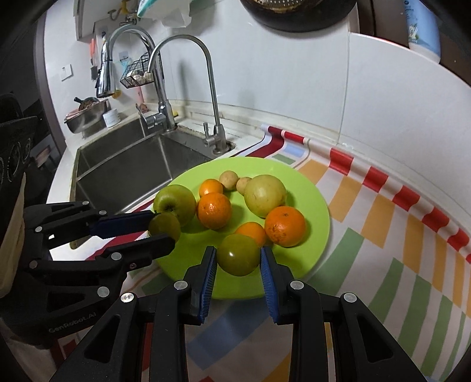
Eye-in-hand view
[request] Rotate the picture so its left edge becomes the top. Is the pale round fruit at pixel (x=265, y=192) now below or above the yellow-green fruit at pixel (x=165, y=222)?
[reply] Below
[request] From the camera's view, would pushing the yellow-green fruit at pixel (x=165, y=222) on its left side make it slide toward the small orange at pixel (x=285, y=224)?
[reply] Yes
